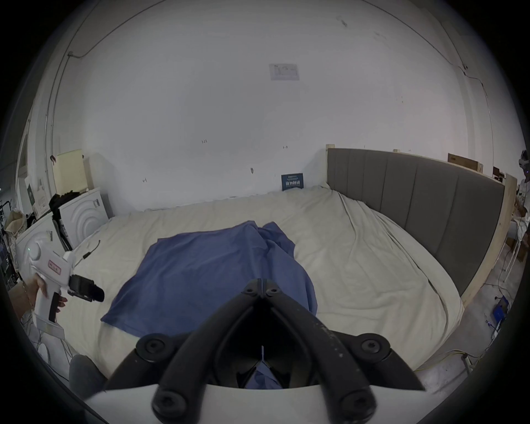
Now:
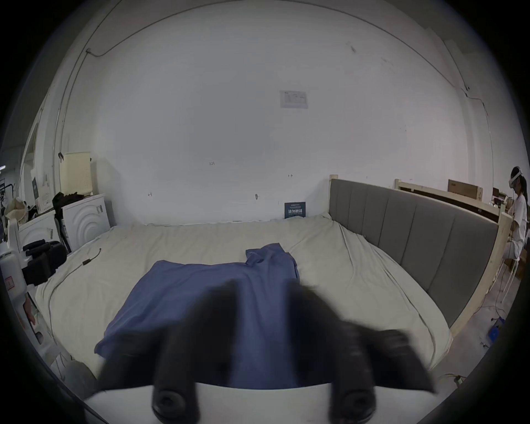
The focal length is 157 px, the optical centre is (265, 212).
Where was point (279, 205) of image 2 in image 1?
[276, 178]
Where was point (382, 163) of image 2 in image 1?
[379, 133]
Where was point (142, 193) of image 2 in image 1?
[137, 180]
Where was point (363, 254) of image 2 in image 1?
[365, 219]
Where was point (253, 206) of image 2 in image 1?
[249, 181]
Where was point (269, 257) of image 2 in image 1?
[268, 226]
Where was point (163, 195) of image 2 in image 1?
[157, 178]
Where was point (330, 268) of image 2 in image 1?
[331, 234]
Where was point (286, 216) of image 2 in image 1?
[284, 188]
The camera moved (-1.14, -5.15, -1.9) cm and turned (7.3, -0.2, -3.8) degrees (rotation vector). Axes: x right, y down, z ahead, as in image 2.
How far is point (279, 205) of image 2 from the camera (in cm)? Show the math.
Match in image 1: (276, 178)
Lens distortion: small
With the camera's turn undone = (276, 178) rotated by (-7.3, 0.2, 3.8) degrees = (278, 199)
Parallax in y = 199 - 205 = -6 px, too small to triangulate
Depth ≈ 125.5 cm
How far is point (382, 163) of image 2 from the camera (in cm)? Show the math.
Match in image 1: (379, 133)
Lens distortion: too large to triangulate
Depth ≈ 119.0 cm
